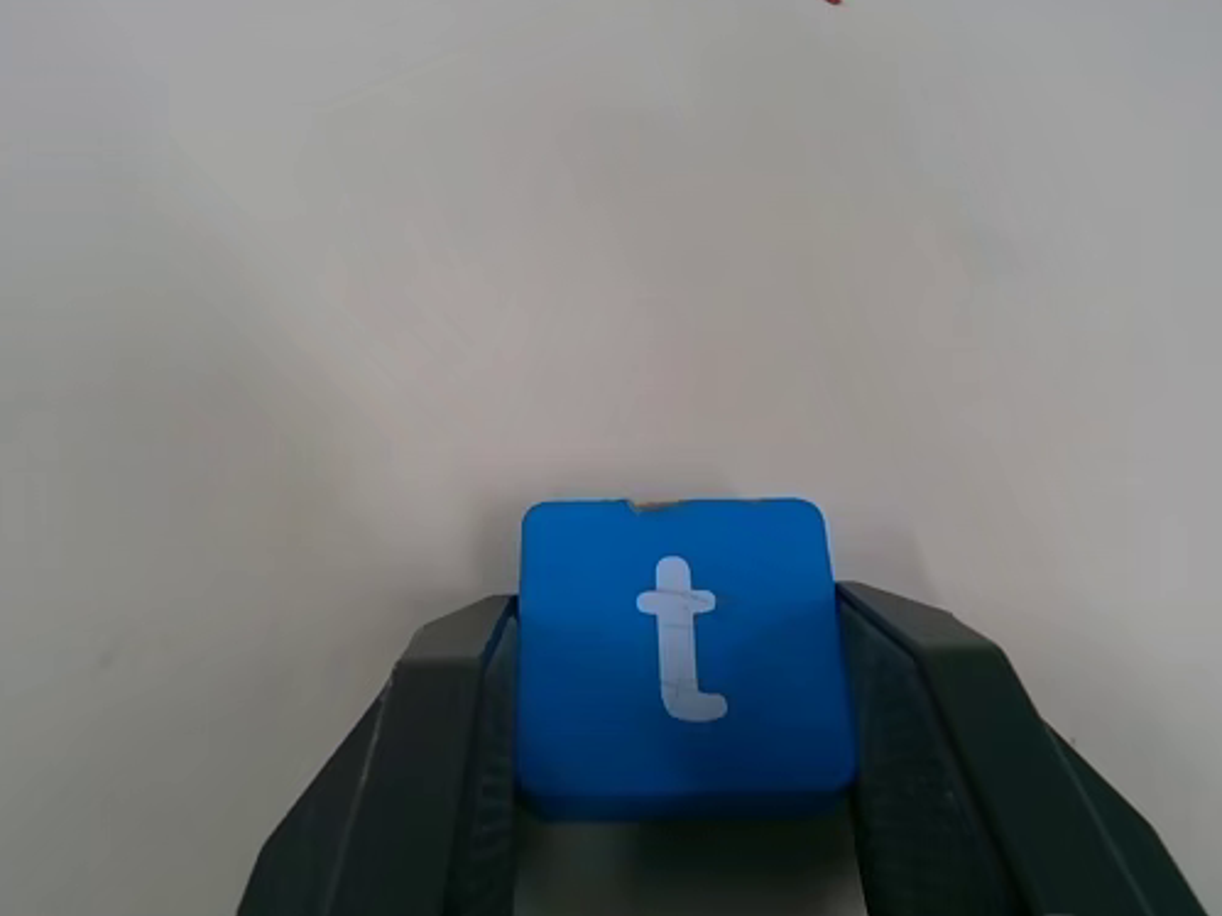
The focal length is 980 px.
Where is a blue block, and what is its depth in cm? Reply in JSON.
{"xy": [679, 628], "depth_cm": 9.2}
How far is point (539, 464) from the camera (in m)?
0.119
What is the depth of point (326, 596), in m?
0.108
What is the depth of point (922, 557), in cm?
11.3
